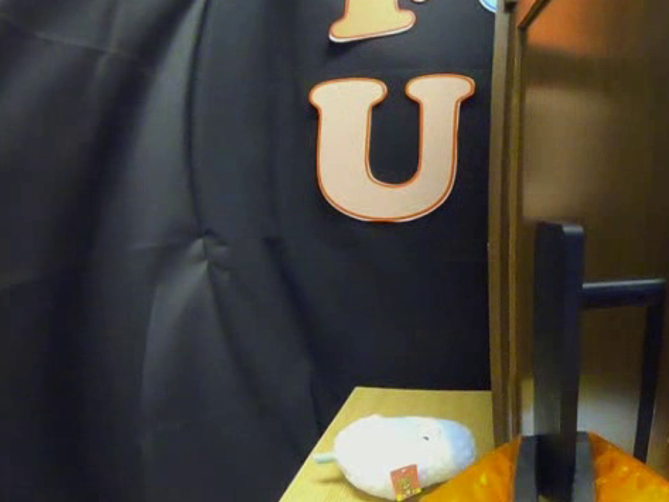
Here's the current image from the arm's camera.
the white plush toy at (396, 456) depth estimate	19 inches
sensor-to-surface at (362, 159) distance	32 inches
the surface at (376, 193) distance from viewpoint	32 inches
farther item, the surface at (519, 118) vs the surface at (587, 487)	The surface at (519, 118)
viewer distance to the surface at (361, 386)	38 inches
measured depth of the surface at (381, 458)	19 inches
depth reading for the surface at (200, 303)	34 inches
